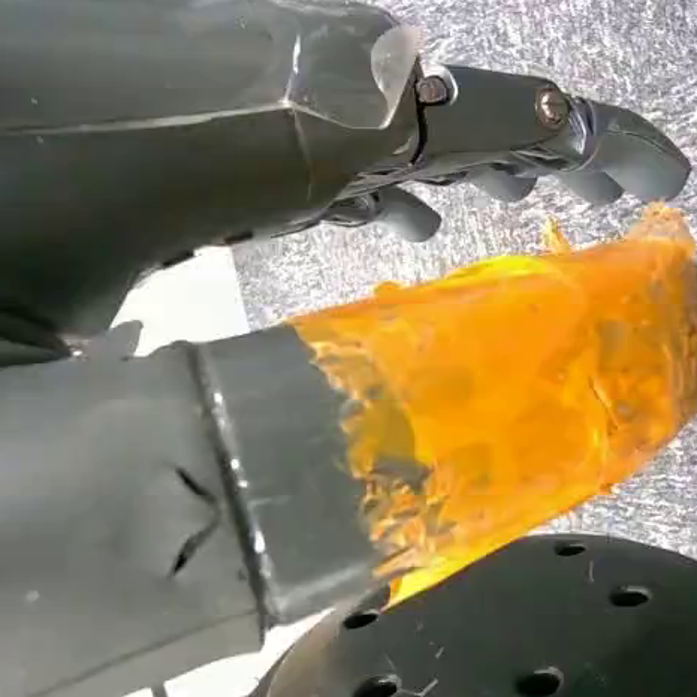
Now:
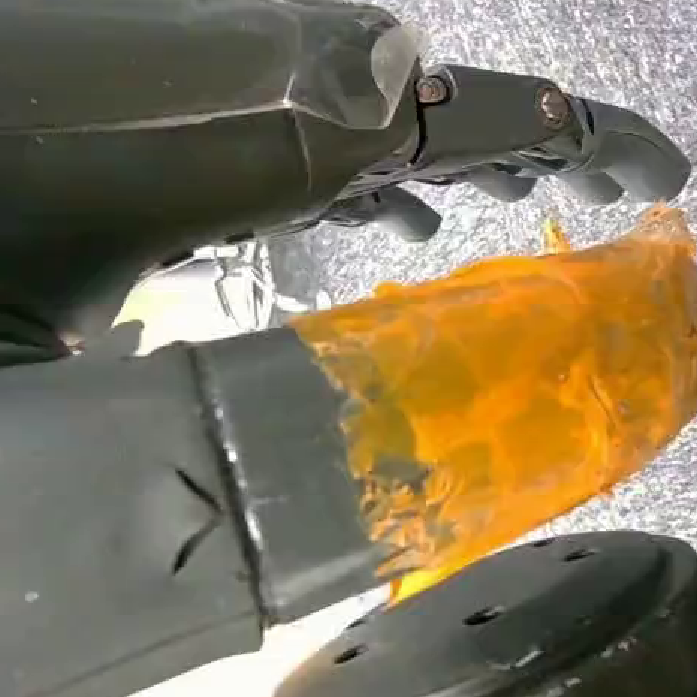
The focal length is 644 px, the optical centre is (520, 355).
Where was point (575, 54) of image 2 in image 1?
out of view
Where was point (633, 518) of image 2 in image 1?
hidden
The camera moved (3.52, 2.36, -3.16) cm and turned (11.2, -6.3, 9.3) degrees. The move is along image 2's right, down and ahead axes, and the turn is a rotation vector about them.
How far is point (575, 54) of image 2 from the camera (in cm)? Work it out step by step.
Same point in image 1: out of view, so can't triangulate
Depth: about 68.4 cm
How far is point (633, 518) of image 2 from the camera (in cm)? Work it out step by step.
Same point in image 1: hidden, so can't triangulate
Depth: about 73.2 cm
